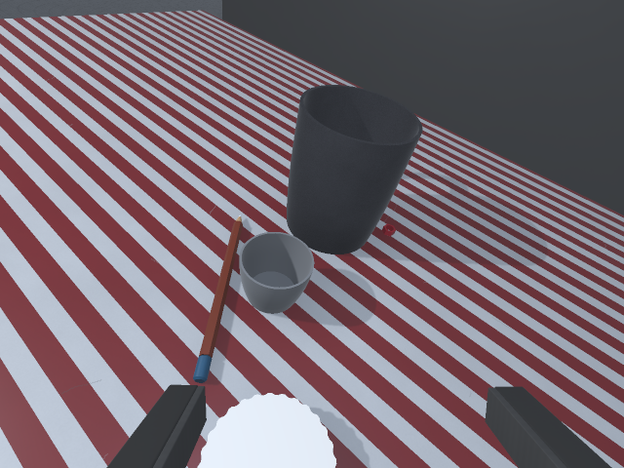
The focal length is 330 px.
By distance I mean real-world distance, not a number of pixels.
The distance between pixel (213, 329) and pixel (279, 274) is 2.4 inches.
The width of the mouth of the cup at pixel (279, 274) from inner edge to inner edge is 1.7 inches.
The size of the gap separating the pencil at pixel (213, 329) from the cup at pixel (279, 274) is 0.4 inches.
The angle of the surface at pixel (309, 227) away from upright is 5 deg.
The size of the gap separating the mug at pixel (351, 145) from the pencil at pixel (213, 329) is 1.4 inches.
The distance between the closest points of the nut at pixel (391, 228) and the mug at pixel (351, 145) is 0.4 inches.
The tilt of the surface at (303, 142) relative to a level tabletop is 90 deg.
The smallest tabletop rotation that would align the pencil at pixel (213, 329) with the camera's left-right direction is 89 deg.
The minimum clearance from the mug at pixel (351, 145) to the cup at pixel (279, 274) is 1.0 inches.
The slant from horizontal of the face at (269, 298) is 84 deg.
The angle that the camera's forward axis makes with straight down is 46 deg.
